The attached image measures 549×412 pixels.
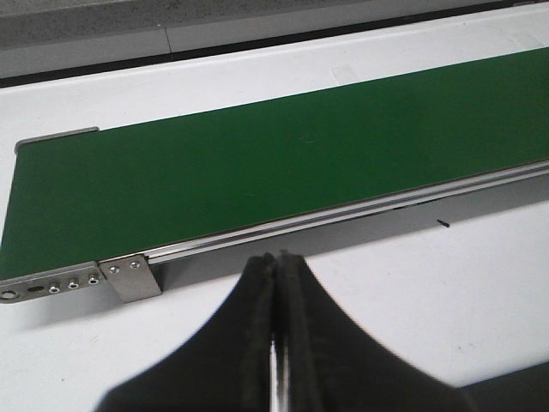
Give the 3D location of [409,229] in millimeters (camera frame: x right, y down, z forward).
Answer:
(132, 42, 415)

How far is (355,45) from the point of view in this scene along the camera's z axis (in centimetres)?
61.8

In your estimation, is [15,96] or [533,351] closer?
[533,351]

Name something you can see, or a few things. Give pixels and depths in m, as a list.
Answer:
- belt [257,172]: 0.376 m

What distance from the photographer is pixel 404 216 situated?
0.425 meters

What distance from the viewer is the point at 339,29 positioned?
2.090ft

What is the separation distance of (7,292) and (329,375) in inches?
12.90

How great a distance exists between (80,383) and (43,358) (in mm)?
41

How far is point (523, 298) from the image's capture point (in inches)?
14.50

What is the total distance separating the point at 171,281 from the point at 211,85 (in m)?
0.288

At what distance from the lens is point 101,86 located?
57.0 centimetres

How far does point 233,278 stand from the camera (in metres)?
0.388

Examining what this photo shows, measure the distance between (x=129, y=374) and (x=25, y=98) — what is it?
40.5 centimetres

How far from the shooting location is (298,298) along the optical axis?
92 millimetres

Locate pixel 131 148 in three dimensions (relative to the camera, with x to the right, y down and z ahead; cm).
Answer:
(-13.5, -3.6, 39.8)

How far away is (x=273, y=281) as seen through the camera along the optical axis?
0.108 metres

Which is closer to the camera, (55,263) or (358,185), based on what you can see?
(55,263)
